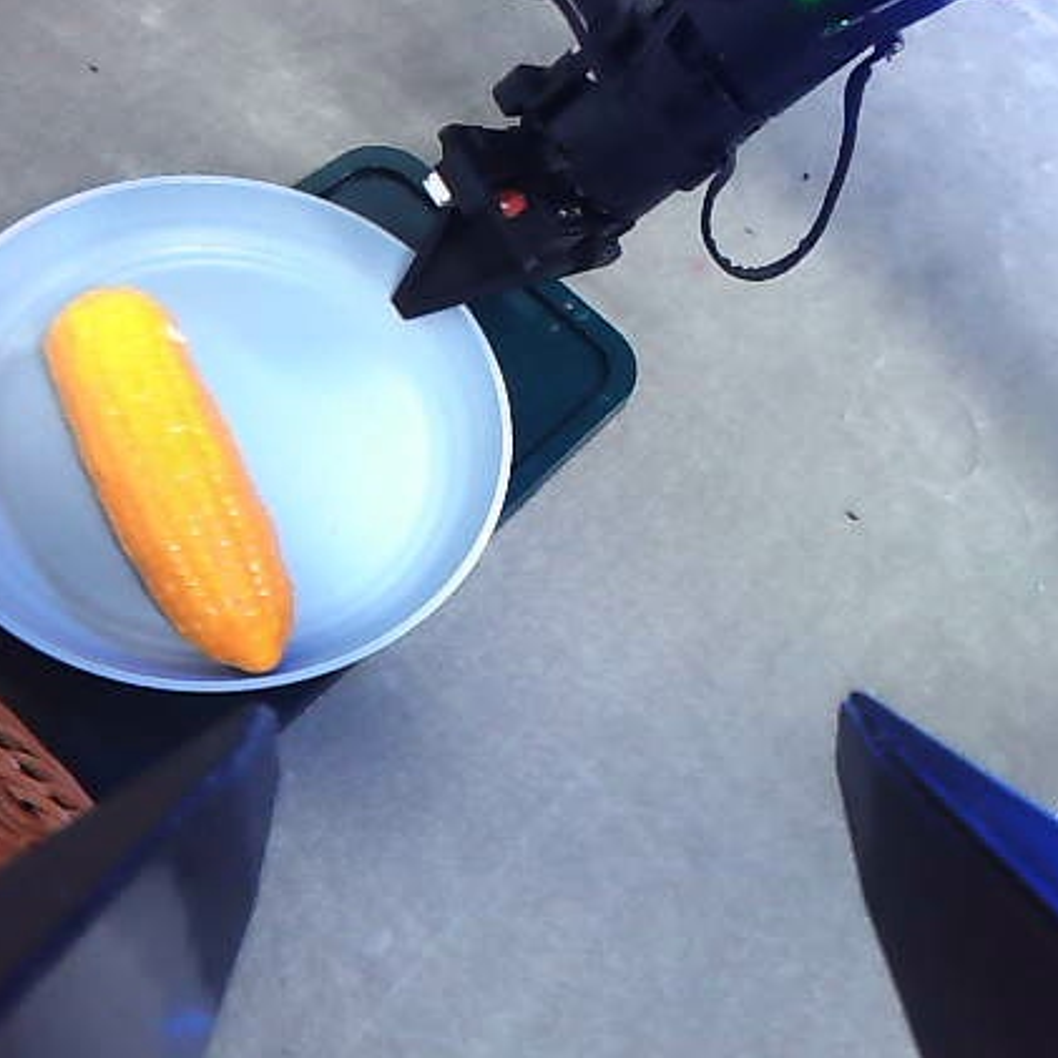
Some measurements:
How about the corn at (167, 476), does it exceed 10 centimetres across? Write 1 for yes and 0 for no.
0
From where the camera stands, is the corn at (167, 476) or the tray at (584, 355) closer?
corn
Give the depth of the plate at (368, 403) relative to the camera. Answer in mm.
451
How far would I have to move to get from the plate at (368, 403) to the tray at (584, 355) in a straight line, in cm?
9.7
